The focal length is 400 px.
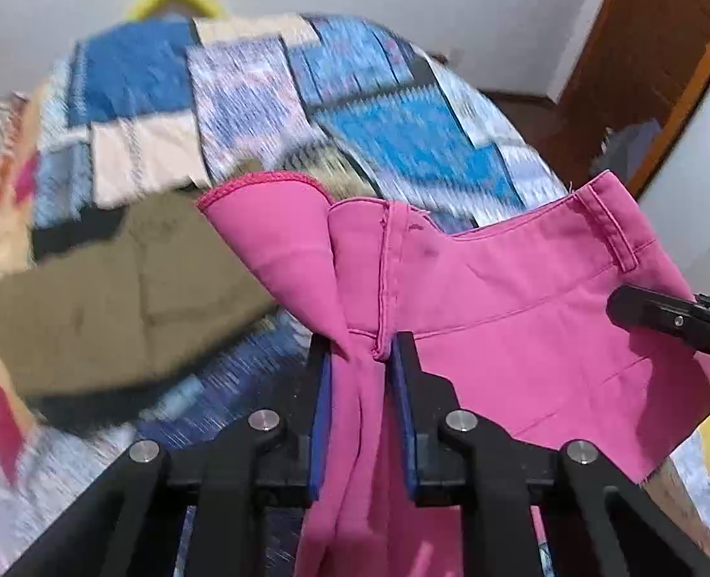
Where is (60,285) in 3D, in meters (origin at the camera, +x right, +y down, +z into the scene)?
(-0.291, 0.006, 0.313)

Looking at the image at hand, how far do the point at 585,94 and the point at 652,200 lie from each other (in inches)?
41.83

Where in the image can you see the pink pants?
(523, 319)

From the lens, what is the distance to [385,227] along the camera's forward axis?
139mm

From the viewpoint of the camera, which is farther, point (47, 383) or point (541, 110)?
point (541, 110)

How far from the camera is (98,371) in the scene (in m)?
0.282

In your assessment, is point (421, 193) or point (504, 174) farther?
point (504, 174)

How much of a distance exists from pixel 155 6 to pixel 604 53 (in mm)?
2214

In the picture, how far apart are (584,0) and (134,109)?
7.859ft

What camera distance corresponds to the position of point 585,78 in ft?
5.820

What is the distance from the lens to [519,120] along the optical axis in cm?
192.9

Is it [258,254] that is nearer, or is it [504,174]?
[258,254]

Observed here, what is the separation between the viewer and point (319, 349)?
0.382 ft

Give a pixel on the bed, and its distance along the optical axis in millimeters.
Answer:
[395,121], 570 millimeters

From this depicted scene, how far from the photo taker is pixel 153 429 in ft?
0.921

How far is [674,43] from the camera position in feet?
3.861

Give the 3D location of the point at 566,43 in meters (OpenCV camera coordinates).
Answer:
(1.278, -1.438, 1.784)

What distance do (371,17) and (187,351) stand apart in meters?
1.552

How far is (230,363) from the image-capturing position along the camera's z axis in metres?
0.307
